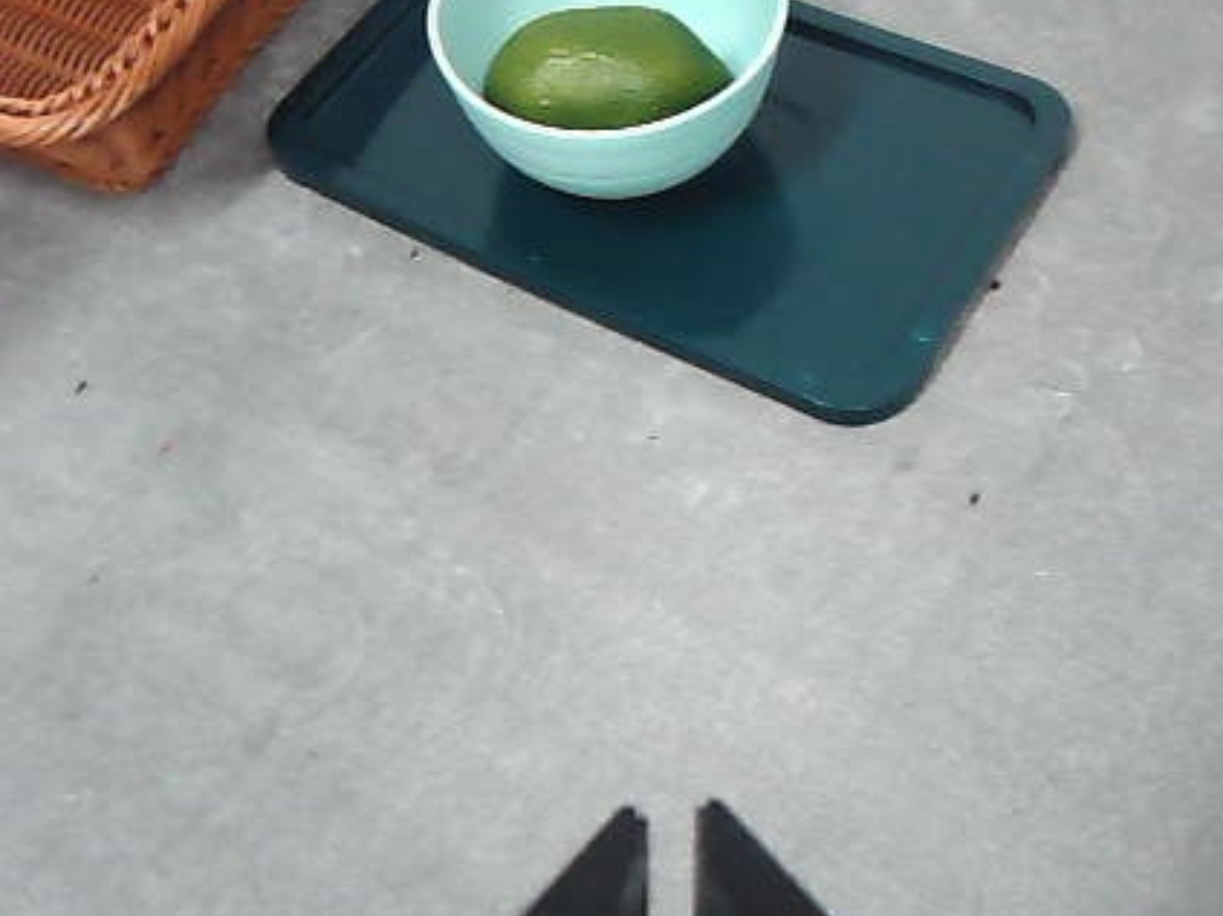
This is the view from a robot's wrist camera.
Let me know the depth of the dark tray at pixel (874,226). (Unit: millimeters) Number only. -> 460
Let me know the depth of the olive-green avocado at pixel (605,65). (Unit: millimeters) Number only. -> 429
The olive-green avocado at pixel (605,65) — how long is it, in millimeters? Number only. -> 80
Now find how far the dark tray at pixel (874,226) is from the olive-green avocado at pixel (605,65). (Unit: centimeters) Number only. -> 10.9
